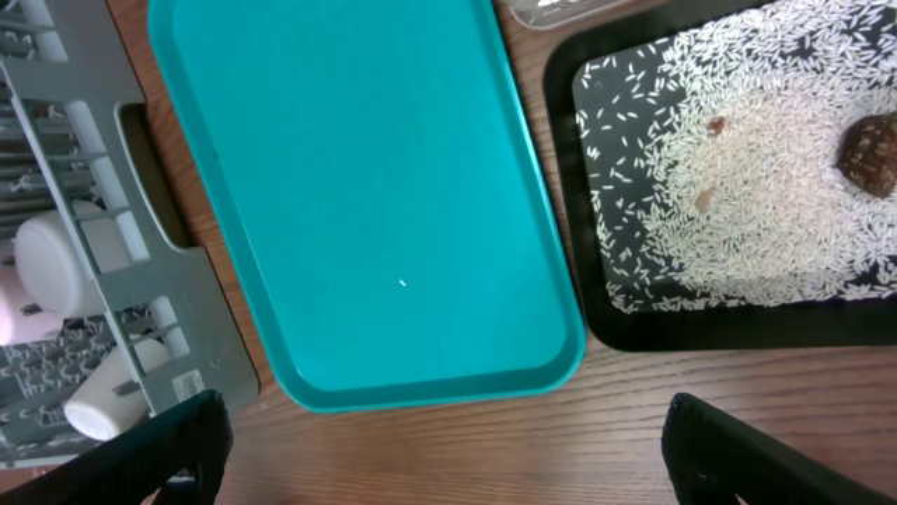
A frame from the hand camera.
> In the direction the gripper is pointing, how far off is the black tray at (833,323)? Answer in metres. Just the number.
0.144
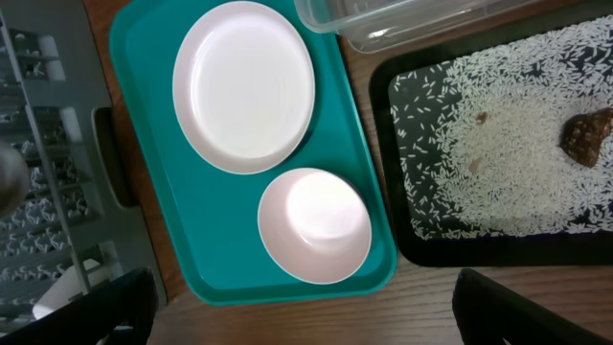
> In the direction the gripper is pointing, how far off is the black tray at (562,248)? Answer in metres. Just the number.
0.140
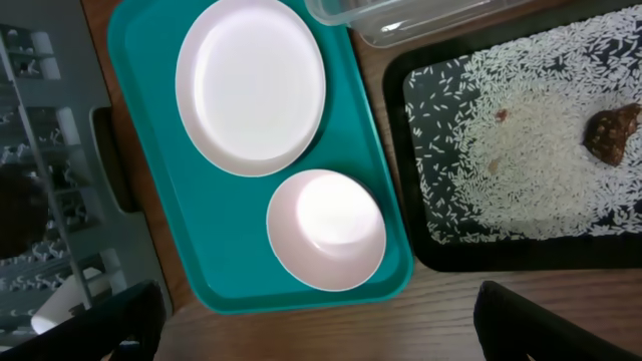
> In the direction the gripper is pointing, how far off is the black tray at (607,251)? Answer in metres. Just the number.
0.138
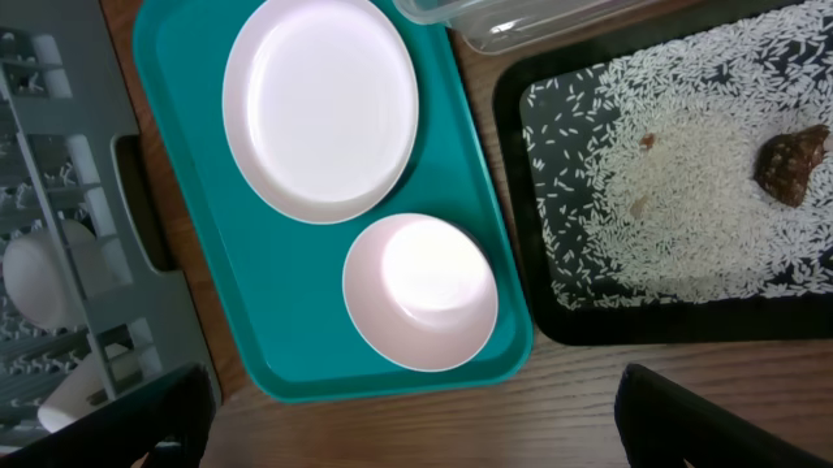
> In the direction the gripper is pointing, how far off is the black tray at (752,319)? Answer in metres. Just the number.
0.145
